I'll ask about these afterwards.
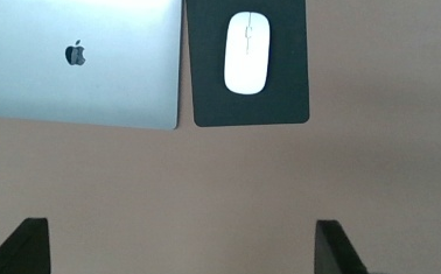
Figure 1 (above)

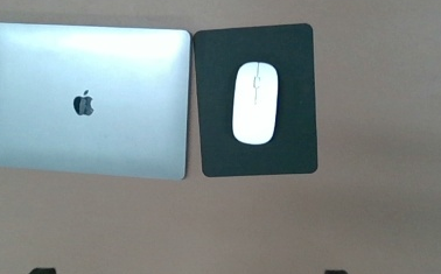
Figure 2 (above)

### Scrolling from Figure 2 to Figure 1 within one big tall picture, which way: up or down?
down

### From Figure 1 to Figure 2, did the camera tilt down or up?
up

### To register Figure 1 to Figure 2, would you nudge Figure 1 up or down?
down

